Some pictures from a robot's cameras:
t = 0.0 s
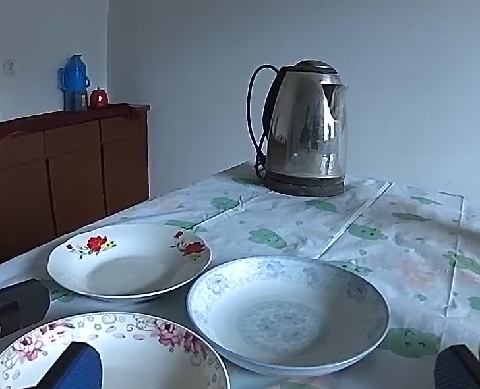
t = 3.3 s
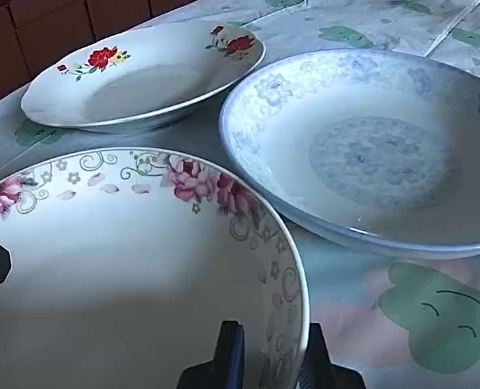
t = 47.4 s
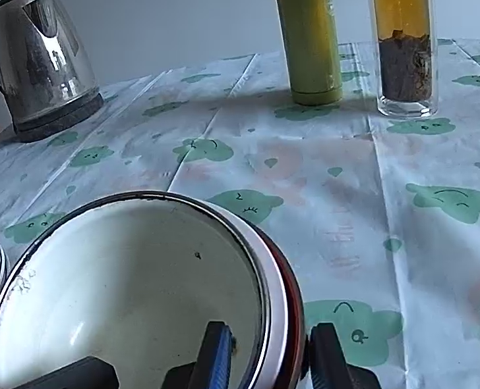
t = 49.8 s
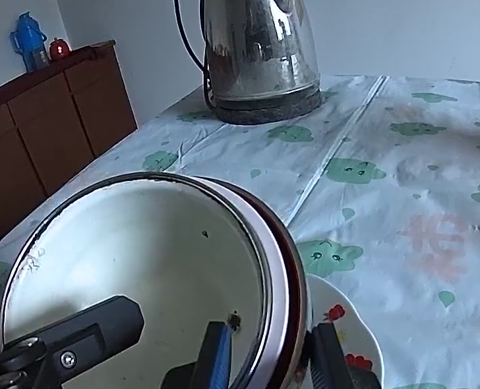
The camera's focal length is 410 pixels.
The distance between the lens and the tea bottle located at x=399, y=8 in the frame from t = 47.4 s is 324 millimetres.
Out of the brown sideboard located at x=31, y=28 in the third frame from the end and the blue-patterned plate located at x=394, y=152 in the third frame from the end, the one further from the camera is the brown sideboard.
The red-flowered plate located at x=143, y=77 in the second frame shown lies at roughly 312 millimetres from the camera.
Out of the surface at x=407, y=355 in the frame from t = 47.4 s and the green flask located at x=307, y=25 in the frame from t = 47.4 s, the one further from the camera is the green flask located at x=307, y=25 in the frame from t = 47.4 s.
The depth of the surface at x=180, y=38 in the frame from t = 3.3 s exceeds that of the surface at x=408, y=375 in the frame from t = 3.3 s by 209 millimetres.
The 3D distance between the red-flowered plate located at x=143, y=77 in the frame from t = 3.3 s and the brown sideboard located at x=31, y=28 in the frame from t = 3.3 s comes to 1703 millimetres.
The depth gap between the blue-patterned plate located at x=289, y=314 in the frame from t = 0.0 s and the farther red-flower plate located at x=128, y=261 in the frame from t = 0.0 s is 90 millimetres.
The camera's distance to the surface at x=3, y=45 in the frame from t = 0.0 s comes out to 2024 millimetres.
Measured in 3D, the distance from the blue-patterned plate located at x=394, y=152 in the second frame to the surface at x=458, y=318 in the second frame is 101 millimetres.
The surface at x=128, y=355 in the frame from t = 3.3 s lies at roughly 137 millimetres from the camera.
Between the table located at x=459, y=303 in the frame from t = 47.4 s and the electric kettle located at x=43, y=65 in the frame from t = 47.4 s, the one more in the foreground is the table.
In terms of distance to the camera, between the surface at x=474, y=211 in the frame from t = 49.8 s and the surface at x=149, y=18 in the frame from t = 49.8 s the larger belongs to the surface at x=149, y=18 in the frame from t = 49.8 s.
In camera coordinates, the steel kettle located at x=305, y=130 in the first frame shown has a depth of 730 millimetres.
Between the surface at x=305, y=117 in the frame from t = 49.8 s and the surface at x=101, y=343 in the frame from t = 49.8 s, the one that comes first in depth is the surface at x=101, y=343 in the frame from t = 49.8 s.
